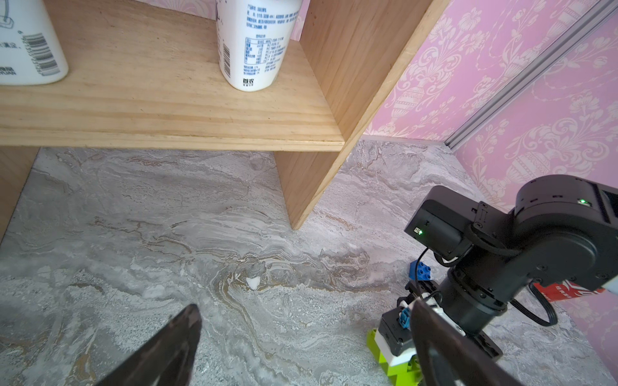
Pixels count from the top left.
<question>Which has the larger depth value, pixel (111,108) or pixel (542,19)?</question>
<answer>Pixel (542,19).</answer>
<question>Please give distance of pixel (100,95) from pixel (164,297). Give it in cm.</question>
<answer>23.9 cm.</answer>
<question>From this vantage point, how far off is pixel (100,95)? Give it in cm.</question>
<answer>16.7 cm.</answer>
<question>What's the distance from my viewpoint to pixel (164,297)? Give it in cm.</question>
<answer>28.9 cm.</answer>
<question>How big is the depth gap between pixel (206,312) and pixel (433,231)? Give it in cm.</question>
<answer>4.3 cm.</answer>
<question>does pixel (558,195) sit further than 10 cm away from the lens</question>
<answer>Yes.</answer>
<question>Find the distance between pixel (111,108) and pixel (542,19). Give it in cm.</question>
<answer>83.5 cm.</answer>
<question>Estimate, in the real 3D scene, the distance from pixel (558,195) to pixel (433,231). Give it in cm.</question>
<answer>10.6 cm.</answer>
